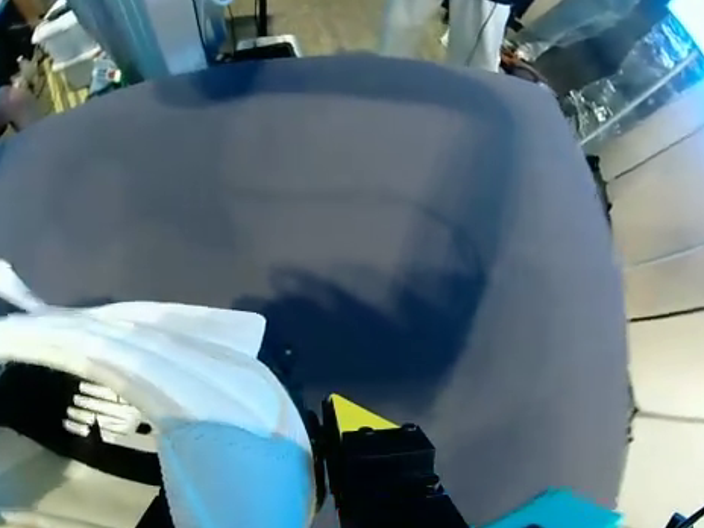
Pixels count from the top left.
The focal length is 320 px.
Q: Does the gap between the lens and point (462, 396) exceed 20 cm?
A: yes
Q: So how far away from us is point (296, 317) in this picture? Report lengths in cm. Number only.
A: 29.5
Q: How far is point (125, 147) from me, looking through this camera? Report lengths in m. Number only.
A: 0.295
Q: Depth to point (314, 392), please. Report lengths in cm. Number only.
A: 28.2
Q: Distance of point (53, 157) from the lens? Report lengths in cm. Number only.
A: 26.9
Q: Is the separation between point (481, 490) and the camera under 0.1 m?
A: no
